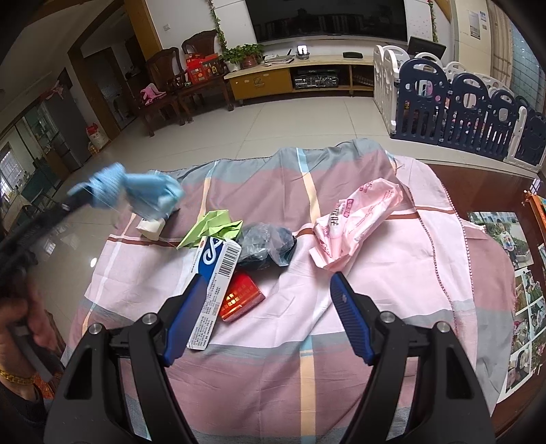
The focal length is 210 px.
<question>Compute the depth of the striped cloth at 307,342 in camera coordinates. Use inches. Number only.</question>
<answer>7.8</answer>
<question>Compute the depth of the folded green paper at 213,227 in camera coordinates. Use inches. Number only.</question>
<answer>10.4</answer>
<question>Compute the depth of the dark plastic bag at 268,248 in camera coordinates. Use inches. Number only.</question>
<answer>9.2</answer>
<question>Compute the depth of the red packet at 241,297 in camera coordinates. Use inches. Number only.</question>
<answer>9.1</answer>
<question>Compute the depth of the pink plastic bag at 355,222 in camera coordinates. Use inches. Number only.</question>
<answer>8.8</answer>
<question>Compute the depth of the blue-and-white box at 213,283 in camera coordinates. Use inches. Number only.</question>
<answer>8.7</answer>
